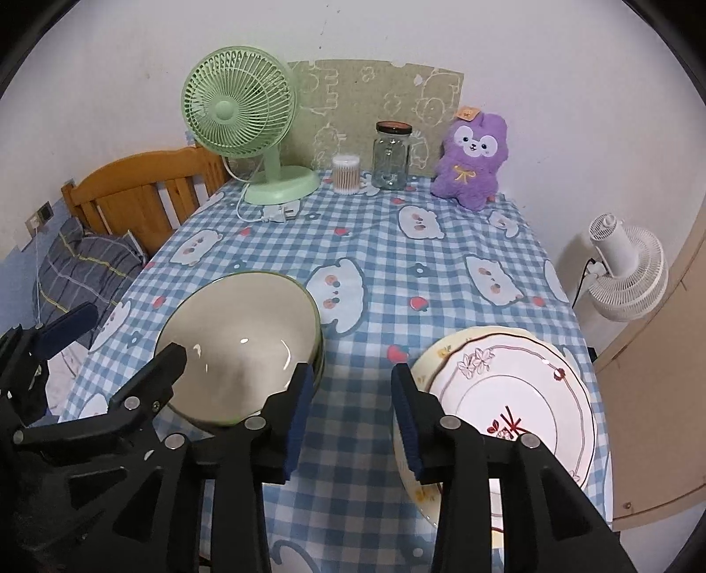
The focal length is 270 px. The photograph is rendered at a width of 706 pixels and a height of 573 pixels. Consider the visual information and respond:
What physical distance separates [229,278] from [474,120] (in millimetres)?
539

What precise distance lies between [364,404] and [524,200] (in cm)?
65.7

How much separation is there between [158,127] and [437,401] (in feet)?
2.90

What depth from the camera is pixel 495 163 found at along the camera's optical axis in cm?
43.2

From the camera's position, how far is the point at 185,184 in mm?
625

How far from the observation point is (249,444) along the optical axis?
0.07 m

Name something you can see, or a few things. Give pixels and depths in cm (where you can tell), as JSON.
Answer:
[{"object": "glass jar", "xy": [392, 154]}, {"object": "white fan", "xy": [626, 273]}, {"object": "purple plush", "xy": [472, 158], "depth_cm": 43.5}, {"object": "cotton swab tub", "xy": [345, 173], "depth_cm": 48.1}, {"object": "green fan", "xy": [241, 115], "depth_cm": 32.3}]

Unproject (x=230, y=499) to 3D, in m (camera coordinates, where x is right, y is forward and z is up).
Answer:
(-0.029, 0.047, -0.046)

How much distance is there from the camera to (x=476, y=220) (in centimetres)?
44.4

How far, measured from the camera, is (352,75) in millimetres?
425

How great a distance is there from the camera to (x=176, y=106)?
1.511 ft

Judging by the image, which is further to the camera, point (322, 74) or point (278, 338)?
point (322, 74)

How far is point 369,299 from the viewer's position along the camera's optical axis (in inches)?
12.98

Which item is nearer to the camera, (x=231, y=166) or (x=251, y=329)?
(x=251, y=329)

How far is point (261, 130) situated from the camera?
1.160 ft

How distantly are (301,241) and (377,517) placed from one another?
1.224ft

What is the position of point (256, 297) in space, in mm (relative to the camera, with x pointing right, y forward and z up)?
(-75, 207, 4)

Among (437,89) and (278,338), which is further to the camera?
(437,89)
